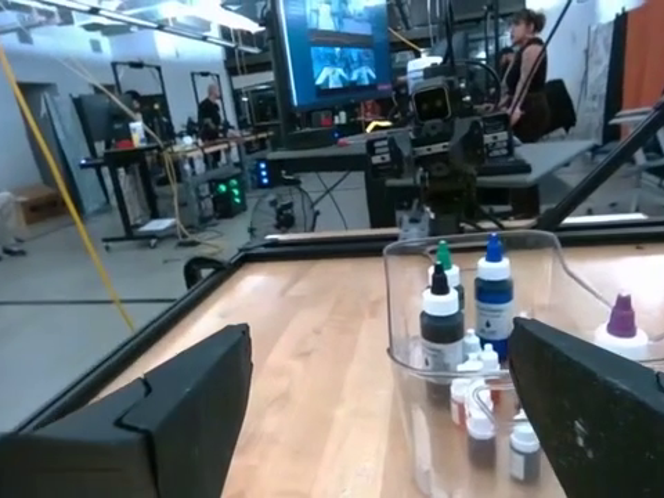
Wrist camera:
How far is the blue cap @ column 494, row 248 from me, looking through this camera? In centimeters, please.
about 38.9 cm

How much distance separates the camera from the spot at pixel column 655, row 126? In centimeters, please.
about 61.6 cm

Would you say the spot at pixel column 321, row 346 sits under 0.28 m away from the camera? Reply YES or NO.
NO

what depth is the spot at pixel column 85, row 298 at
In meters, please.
about 3.242 m

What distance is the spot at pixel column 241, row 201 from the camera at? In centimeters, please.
about 480.2 cm

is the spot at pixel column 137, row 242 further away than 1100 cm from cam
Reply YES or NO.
NO

